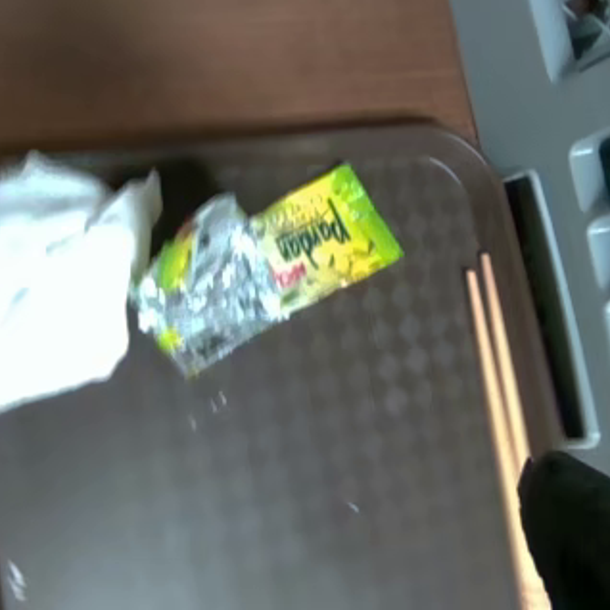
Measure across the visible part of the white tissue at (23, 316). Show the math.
Real size: about 10.6 cm
Edges: (8, 407), (49, 162)
Size in the image = sqrt((49 - 8)^2 + (407 - 162)^2) = 248 px
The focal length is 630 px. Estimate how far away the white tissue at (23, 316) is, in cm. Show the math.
Depth = focal length * real size / size in the image = 630 * 10.6 / 248 = 26.9 cm
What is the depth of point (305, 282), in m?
0.30
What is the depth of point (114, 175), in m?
0.29
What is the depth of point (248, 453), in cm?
29.4
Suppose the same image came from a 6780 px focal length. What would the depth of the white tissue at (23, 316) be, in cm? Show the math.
Depth = focal length * real size / size in the image = 6780 * 10.6 / 248 = 289.8 cm
